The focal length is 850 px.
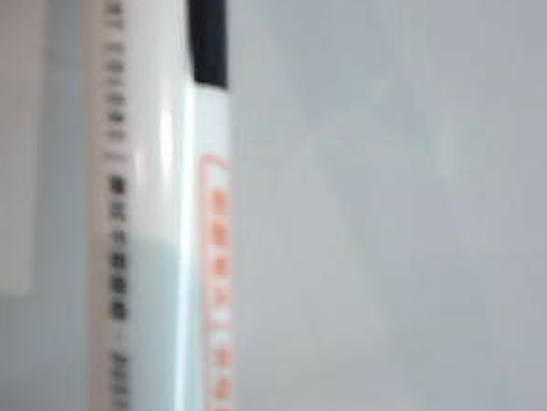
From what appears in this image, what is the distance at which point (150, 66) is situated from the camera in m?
0.089

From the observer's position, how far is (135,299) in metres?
0.086

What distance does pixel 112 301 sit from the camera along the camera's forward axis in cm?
8.6

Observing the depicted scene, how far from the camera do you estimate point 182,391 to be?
0.089m

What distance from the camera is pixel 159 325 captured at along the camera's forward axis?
0.087 metres

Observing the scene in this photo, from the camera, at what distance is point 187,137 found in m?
0.089

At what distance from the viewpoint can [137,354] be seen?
0.281 feet

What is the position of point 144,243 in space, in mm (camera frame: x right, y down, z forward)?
(-13, 4, 87)

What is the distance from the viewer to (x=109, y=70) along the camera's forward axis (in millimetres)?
88

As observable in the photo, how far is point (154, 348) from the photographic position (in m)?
0.086

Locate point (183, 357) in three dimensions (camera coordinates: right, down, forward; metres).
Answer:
(-0.009, 0.016, 0.088)
